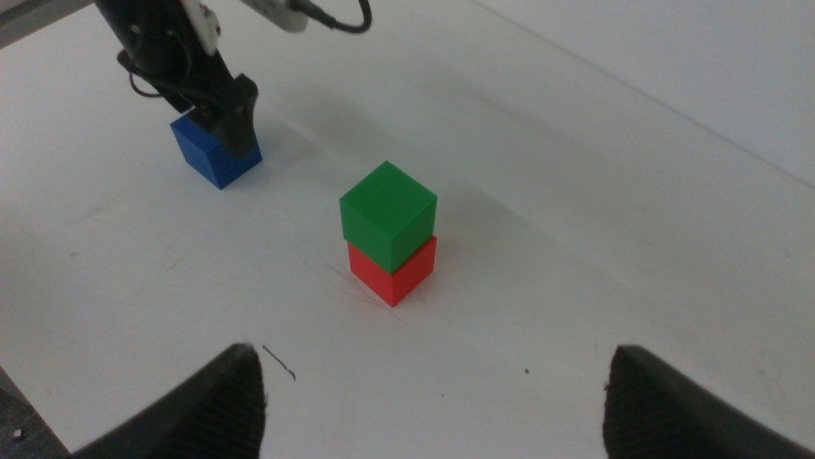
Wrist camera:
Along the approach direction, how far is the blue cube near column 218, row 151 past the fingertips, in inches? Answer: 15.5 in along the approach axis.
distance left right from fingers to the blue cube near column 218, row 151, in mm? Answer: It comes to 173 mm to the left.
